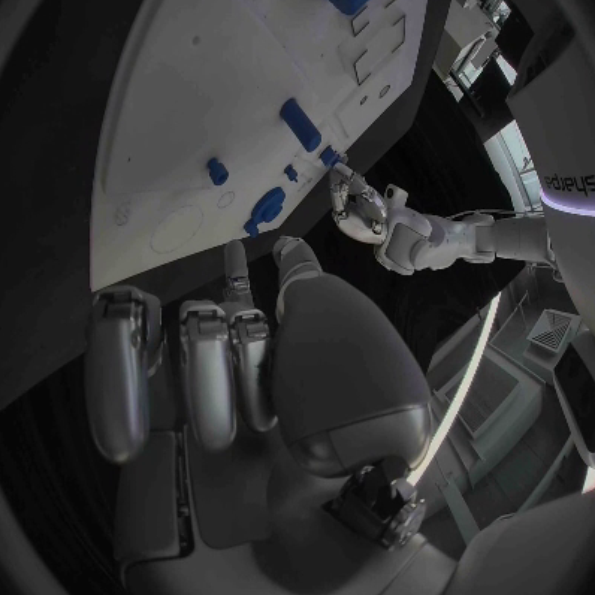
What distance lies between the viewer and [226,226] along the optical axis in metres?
0.262

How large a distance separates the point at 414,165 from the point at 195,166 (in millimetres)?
1695

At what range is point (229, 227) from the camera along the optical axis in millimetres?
274

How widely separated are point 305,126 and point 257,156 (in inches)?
2.14

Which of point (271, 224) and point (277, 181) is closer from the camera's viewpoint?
point (277, 181)

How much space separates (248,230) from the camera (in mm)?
307

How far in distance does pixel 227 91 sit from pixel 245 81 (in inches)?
0.49

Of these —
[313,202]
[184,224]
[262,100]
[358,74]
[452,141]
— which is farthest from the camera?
[452,141]

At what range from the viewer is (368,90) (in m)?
0.194

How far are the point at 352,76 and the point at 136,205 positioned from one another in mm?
215

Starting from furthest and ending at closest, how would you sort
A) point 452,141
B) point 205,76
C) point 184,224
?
point 452,141 > point 184,224 > point 205,76

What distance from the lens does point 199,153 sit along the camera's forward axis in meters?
0.111

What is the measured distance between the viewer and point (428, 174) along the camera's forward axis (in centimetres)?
126.4

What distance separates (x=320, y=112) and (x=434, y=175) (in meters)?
1.603

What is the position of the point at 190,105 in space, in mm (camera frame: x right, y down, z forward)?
(-57, -83, 78)

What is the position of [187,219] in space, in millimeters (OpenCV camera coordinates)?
(-113, -64, 181)

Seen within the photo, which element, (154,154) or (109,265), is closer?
(154,154)

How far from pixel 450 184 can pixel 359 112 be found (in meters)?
1.573

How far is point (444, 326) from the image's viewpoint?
1.394 m

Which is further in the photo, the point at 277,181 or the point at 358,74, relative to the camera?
the point at 277,181

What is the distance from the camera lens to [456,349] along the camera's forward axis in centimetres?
232.1

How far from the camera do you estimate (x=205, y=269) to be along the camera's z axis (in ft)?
1.127

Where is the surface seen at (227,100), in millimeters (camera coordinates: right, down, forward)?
(-41, -95, 93)
